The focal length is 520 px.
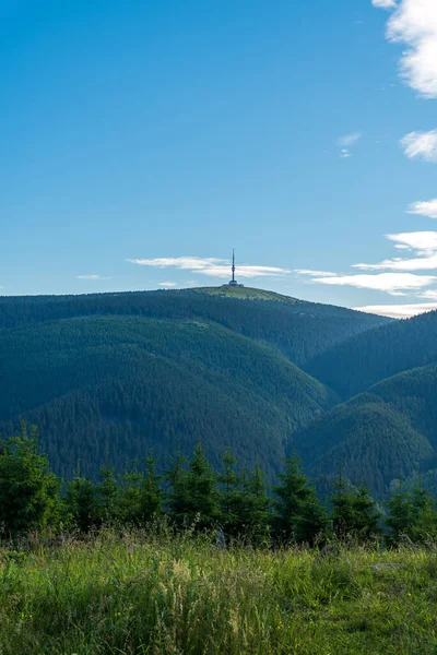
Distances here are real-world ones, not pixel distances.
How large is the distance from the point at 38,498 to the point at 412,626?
2244 cm

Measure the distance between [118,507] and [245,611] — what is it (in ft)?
85.0

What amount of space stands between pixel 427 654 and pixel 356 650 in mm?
700

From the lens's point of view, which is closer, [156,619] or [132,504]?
[156,619]

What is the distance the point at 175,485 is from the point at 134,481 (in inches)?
341

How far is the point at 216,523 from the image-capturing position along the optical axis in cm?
2252

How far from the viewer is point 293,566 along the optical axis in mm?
7535

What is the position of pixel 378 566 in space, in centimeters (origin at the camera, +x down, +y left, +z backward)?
(350, -235, -757)

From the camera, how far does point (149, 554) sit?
295 inches

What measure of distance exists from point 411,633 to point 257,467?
1218 inches

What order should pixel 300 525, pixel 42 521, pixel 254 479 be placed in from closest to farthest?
pixel 42 521 < pixel 300 525 < pixel 254 479

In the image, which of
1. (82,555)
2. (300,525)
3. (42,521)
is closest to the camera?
(82,555)

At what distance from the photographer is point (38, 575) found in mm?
6730

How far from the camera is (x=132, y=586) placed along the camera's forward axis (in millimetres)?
5727

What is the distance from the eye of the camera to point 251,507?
30.0 m

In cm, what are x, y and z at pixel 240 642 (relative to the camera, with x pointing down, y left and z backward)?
(302, -21, -495)

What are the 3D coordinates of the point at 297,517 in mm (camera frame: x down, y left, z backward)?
(10184, -4231, -27578)

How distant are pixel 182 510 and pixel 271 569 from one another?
2088cm

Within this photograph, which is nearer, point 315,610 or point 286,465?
point 315,610

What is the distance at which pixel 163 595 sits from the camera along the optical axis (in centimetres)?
541

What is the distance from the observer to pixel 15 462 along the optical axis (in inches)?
966

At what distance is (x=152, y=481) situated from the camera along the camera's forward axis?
3219 cm
